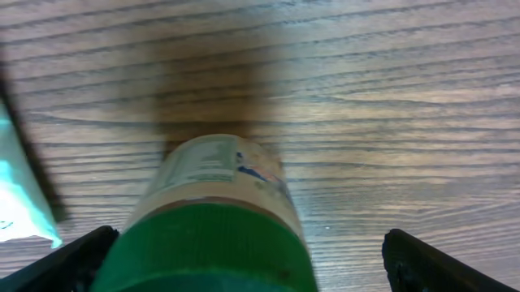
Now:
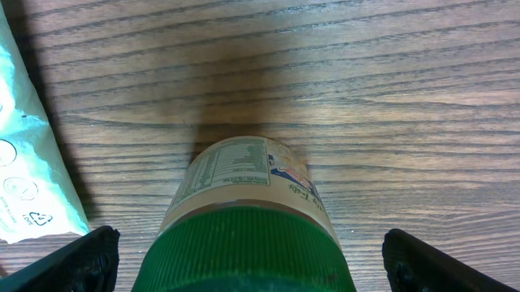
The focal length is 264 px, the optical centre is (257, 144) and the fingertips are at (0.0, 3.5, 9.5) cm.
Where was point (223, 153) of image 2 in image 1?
[192, 151]
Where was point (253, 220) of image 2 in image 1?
[211, 217]
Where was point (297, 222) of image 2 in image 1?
[258, 219]
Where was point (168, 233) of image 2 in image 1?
[128, 232]
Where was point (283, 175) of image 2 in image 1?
[250, 172]
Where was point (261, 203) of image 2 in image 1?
[222, 200]
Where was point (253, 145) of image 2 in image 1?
[222, 143]
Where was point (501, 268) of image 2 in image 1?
[468, 260]
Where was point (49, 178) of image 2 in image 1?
[9, 178]
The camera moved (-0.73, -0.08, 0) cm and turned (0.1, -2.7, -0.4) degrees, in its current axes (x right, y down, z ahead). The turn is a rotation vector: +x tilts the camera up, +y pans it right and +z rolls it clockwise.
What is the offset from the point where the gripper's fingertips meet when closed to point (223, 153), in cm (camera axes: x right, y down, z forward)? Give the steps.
Same point in image 1: (192, 151)
Lens distortion: small
With the camera's turn undone = (192, 151) rotated by (-0.1, 2.7, 0.4) degrees = (205, 151)
Shift in x = 205 - 223 = -18 px
Pixels from centre = 205 - 257 = -52 px
Depth = (focal length × move right - pixels from centre × move ahead) / shift = (264 × (-0.73) - (-52) × 0) / (-18) = (-192.72 - 0) / (-18) = -192.72 / (-18) = 10.7 cm
Right of the camera = (x - centre x) × depth / focal length = (223 - 257) × 10.7 / 264 = -1.4 cm
Down from the camera = (y - centre y) × depth / focal length = (153 - 144) × 10.7 / 264 = 0.4 cm
Offset = (right, down, depth) - fingertips = (-1.4, 0.4, 10.7) - (0.0, 3.5, 9.5) = (-1.4, -3.1, 1.2) cm
Would closing now pinch that exact spot? no
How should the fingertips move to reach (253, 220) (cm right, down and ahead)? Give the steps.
Same point in image 1: (211, 217)
Lens distortion: small
With the camera's turn undone = (211, 217) rotated by (-0.1, 2.7, 0.4) degrees = (223, 217)
Shift in x = 223 - 253 = -30 px
Pixels from centre = 223 - 257 = -34 px
Depth = (focal length × move right - pixels from centre × move ahead) / shift = (264 × (-0.73) - (-34) × 0) / (-30) = (-192.72 - 0) / (-30) = -192.72 / (-30) = 6.4 cm
Right of the camera = (x - centre x) × depth / focal length = (253 - 257) × 6.4 / 264 = -0.1 cm
Down from the camera = (y - centre y) × depth / focal length = (220 - 144) × 6.4 / 264 = 1.8 cm
Offset = (right, down, depth) - fingertips = (-0.1, 1.8, 6.4) - (0.0, 3.5, 9.5) = (-0.1, -1.7, -3.1) cm
Would closing now pinch that exact spot? no
